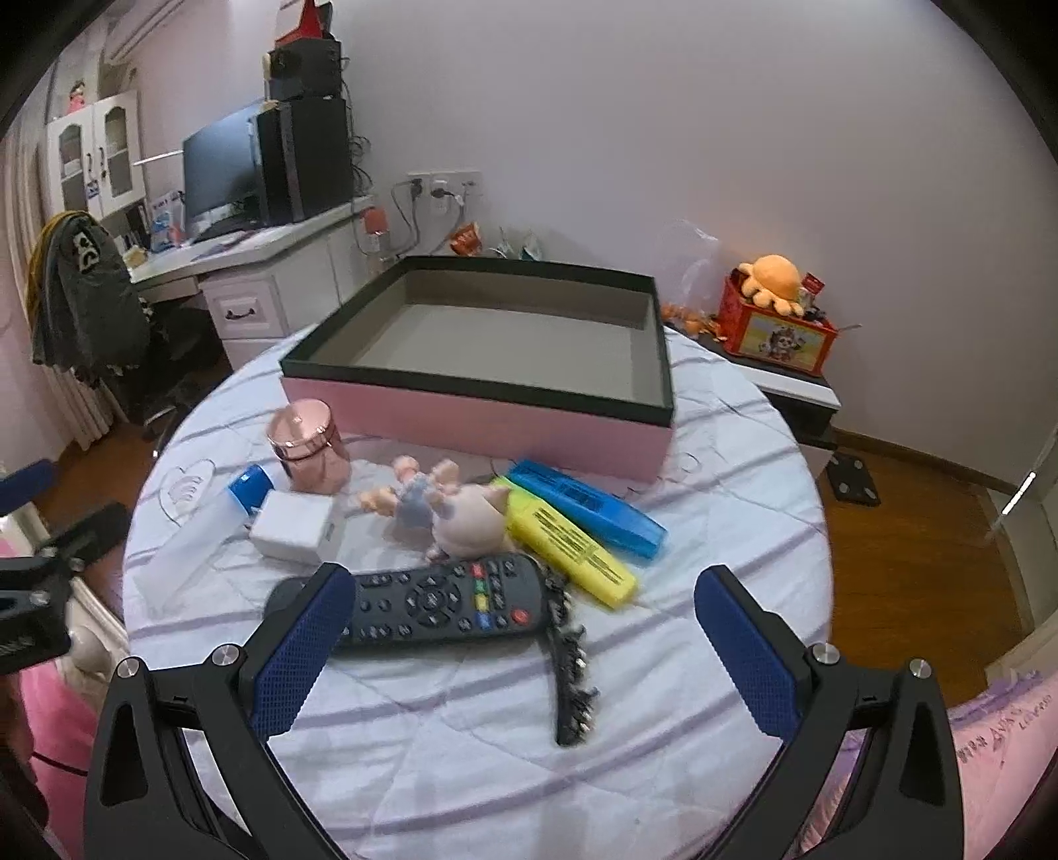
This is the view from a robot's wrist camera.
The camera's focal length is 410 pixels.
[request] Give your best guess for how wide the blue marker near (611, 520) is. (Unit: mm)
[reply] 24 mm
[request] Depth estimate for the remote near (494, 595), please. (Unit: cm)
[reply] 18.4 cm
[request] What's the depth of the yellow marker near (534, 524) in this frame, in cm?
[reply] 22.0 cm
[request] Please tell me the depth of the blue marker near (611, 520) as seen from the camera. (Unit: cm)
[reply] 22.1 cm
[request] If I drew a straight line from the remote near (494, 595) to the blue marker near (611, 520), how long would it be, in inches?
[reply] 3.1 in
